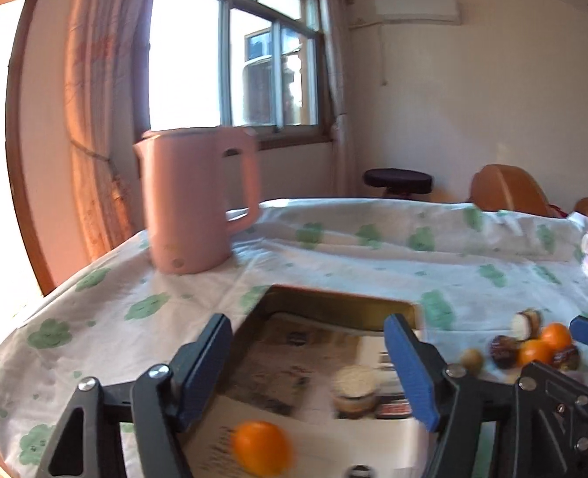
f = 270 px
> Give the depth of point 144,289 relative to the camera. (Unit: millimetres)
It's about 341 millimetres away.
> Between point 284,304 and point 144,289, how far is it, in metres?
roughly 0.219 metres
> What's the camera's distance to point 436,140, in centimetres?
208.8 centimetres.
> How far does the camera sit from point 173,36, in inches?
Maybe 37.5 inches.
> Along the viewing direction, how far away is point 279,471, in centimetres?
Around 11.5 centimetres.
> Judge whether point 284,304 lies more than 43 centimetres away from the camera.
No.
